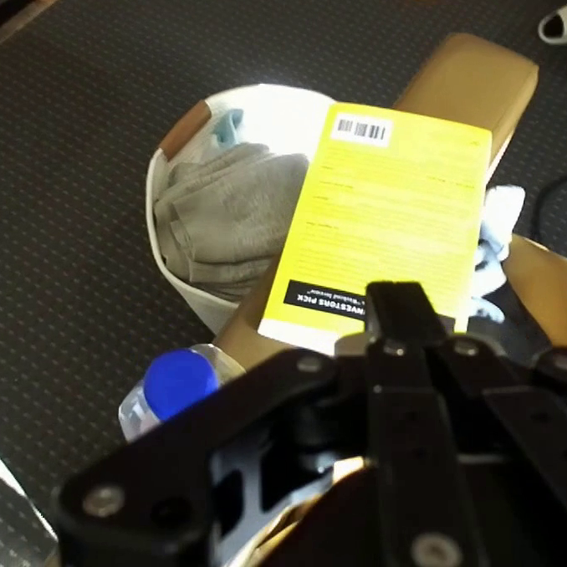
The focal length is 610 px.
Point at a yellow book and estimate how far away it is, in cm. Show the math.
Pixel: (390, 208)
Edge pixels: (292, 218), (472, 252)
Size in pixels = √((472 - 292)² + (252 - 218)²) = 183 px
Real size ≈ 13.5 cm
Depth = focal length · real size / size in pixels = 610 · 13.5 / 183 = 45.0 cm
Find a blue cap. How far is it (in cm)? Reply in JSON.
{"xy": [181, 383], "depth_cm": 24.7}
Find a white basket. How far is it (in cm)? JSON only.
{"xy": [155, 217], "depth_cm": 93.3}
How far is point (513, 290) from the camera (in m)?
0.714
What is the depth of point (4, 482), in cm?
105.5
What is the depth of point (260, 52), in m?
1.560
